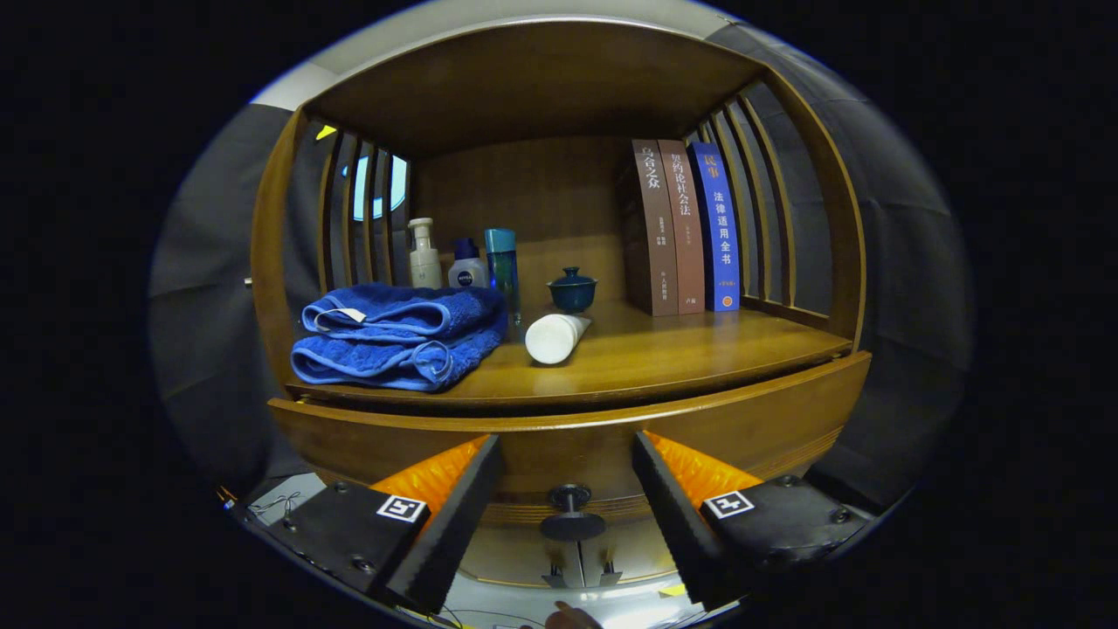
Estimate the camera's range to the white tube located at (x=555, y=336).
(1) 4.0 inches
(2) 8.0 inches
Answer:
(2)
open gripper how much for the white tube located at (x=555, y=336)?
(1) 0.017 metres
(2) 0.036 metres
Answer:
(2)
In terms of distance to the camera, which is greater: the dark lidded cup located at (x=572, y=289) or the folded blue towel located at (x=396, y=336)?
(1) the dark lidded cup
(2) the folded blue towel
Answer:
(1)
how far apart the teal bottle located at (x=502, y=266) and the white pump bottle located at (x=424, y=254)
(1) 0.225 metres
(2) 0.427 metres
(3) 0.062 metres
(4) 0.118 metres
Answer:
(4)
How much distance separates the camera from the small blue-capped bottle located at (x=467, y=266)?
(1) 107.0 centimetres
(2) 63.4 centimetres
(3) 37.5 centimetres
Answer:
(3)
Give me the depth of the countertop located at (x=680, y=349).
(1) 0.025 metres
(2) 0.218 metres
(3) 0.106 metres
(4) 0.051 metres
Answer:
(2)
